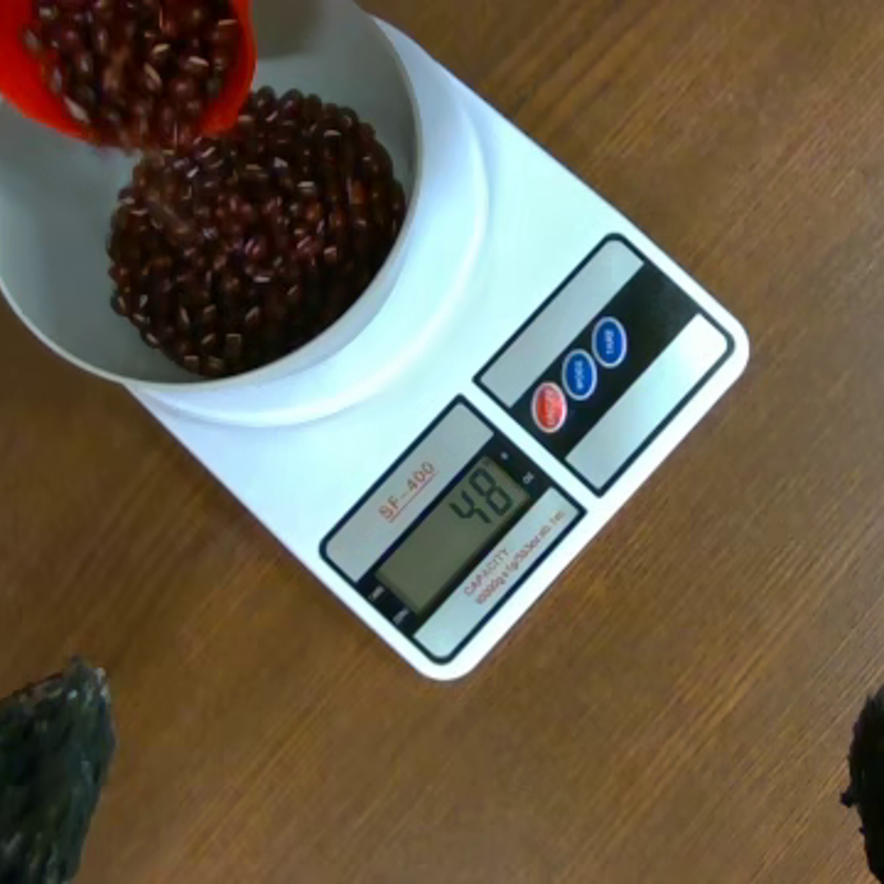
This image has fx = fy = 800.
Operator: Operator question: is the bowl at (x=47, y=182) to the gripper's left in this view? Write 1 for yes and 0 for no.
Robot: 1
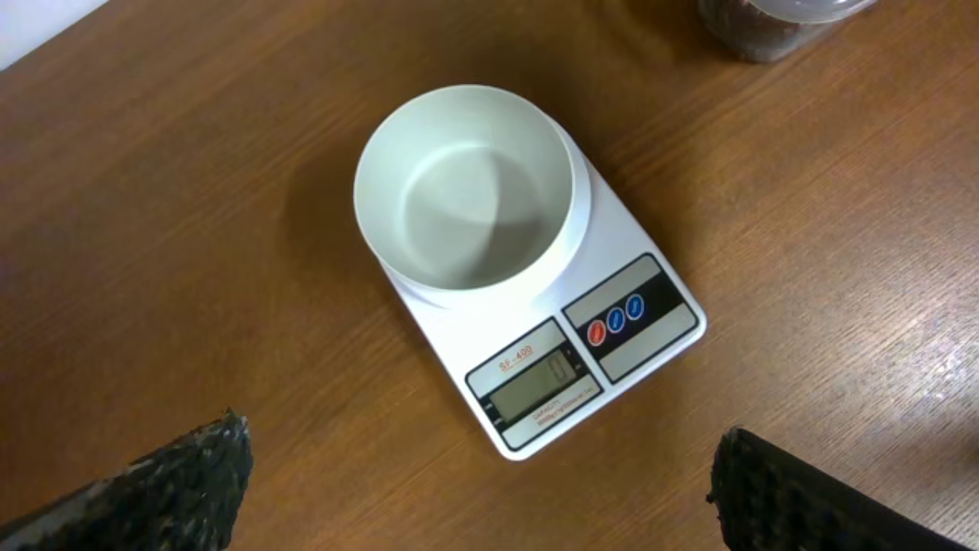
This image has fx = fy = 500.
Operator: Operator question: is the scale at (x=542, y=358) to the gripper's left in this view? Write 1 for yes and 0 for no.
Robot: 0
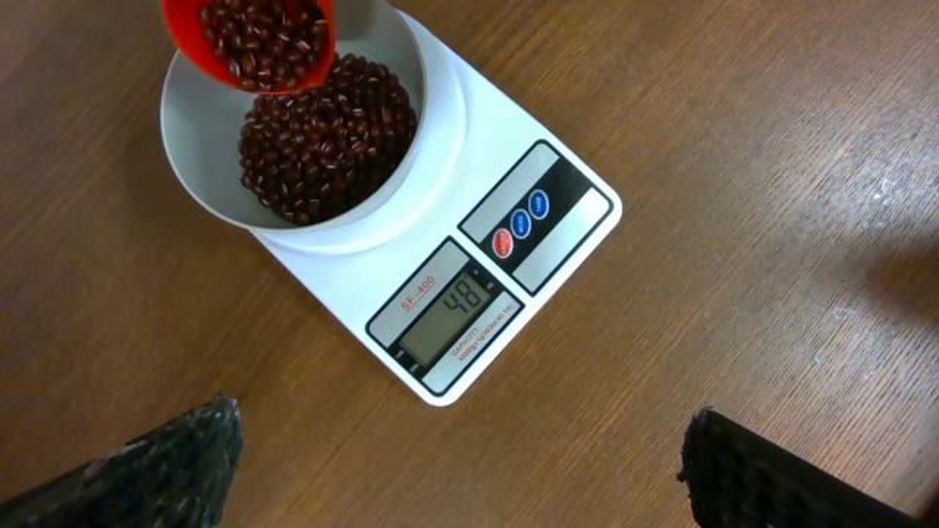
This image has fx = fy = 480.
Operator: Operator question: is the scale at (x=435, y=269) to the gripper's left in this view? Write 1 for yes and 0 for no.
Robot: 1
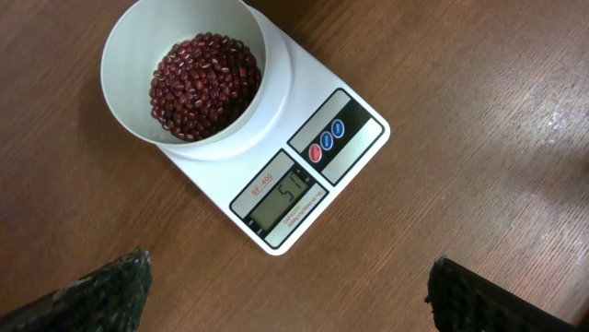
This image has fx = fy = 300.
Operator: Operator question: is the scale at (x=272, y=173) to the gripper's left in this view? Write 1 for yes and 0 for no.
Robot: 1
